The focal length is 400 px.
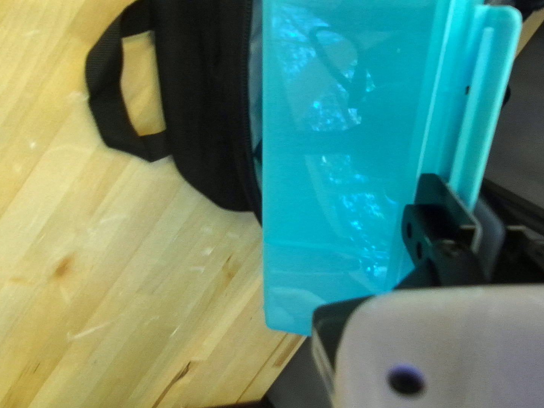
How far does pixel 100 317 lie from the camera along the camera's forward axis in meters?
0.391

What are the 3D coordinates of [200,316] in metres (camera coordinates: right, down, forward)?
(-0.085, 0.135, 0.483)

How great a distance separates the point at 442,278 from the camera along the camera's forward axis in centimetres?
10.5

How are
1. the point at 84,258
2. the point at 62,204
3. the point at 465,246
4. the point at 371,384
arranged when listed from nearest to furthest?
the point at 371,384
the point at 465,246
the point at 62,204
the point at 84,258

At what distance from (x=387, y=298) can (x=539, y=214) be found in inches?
28.64

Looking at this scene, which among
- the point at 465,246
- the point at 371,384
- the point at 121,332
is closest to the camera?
the point at 371,384

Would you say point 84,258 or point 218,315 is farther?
point 218,315

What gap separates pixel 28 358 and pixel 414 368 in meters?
0.395

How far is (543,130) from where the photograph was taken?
70.1cm

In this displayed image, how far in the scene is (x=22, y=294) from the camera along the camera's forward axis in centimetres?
32.8

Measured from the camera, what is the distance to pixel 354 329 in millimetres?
85

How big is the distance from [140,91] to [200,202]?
4.94 inches

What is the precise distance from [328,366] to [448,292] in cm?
3.3

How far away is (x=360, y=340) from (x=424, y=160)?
0.098 m

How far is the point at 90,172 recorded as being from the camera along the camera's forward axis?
0.309 metres

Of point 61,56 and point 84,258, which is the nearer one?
point 61,56

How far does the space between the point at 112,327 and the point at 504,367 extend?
0.405 m

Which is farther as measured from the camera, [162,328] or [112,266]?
[162,328]

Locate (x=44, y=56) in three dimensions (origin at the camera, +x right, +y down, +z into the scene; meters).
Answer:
(-0.141, -0.092, 0.252)

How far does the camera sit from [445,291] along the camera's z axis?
9.1cm

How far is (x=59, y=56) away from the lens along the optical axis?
0.841 feet

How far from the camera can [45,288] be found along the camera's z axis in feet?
1.109

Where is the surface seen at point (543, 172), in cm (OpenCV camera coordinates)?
(48.6, -5.7, 68.5)
